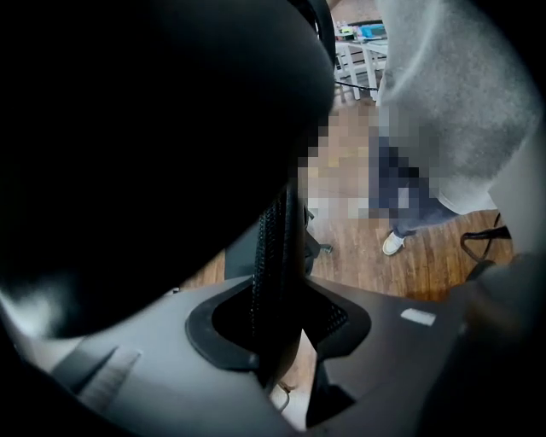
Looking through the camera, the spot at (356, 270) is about 74.1 centimetres away.
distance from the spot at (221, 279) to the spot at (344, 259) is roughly 128.9 centimetres
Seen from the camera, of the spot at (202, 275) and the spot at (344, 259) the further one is the spot at (202, 275).
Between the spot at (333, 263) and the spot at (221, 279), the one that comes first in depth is the spot at (333, 263).
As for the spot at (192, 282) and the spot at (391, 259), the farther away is the spot at (192, 282).
